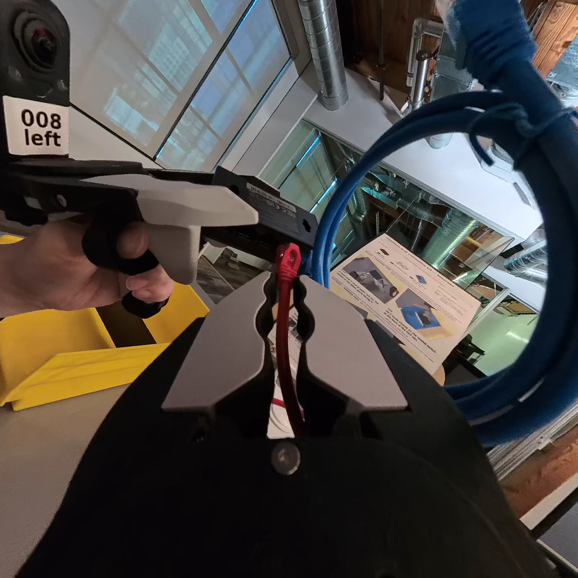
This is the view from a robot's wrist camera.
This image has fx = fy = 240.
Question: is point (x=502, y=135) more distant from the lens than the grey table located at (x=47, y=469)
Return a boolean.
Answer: False

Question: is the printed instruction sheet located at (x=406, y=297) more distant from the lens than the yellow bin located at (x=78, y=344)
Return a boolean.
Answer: True

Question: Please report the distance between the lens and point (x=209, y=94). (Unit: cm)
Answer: Approximately 266.0 cm

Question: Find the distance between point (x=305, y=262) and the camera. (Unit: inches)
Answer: Approximately 5.8 in

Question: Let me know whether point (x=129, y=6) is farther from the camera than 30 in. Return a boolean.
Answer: True

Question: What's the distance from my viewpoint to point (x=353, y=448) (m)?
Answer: Approximately 0.052 m

